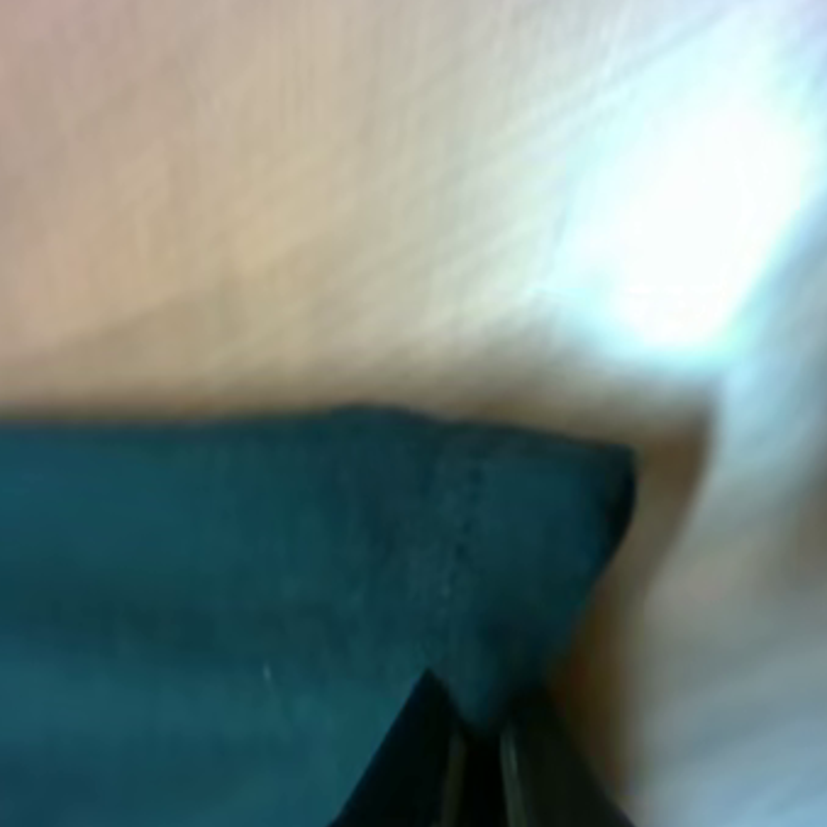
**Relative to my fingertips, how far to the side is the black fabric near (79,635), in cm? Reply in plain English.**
The side-to-side move that centers the gripper on the black fabric near (79,635) is 9.5 centimeters to the left.

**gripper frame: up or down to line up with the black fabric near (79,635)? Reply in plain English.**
To aim directly at the black fabric near (79,635), the end effector must shift, in its own frame, down.

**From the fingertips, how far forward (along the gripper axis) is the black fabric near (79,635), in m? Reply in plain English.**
The fingertips would come level with the black fabric near (79,635) after a forward move of 0.073 meters.

